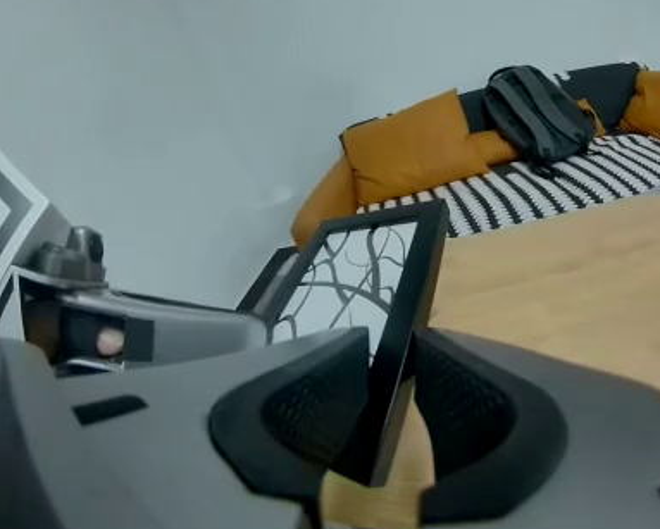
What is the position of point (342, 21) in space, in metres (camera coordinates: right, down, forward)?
(-0.001, -1.021, 0.813)

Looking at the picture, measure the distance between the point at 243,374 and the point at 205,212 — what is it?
1.48 meters

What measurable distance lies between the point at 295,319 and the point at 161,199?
1.34 m

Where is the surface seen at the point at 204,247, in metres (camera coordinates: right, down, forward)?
(-0.657, -0.071, 1.348)

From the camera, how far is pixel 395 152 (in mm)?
889

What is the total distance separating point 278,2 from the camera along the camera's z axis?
82.9cm

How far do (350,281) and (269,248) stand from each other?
1607 mm

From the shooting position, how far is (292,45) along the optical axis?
94.3 centimetres

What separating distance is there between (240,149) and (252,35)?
0.61 m

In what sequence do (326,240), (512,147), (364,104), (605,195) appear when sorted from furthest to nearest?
(364,104), (512,147), (605,195), (326,240)

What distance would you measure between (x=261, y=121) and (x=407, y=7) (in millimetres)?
899

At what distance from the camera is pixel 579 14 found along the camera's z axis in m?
0.42

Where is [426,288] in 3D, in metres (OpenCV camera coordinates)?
(0.047, 0.013, 0.123)

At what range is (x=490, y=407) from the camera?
64mm

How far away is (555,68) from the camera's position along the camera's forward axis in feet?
2.03

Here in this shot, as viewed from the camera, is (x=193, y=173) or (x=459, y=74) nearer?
(x=459, y=74)

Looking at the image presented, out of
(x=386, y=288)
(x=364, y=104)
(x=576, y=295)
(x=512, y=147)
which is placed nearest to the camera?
(x=386, y=288)

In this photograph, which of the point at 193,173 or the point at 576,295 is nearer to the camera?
the point at 576,295

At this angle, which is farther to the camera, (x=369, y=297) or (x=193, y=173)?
(x=193, y=173)

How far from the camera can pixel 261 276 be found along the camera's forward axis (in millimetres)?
1562

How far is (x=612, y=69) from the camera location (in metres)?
0.48

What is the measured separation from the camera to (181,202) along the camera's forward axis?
1.26 metres

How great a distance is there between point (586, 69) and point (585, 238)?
993 millimetres
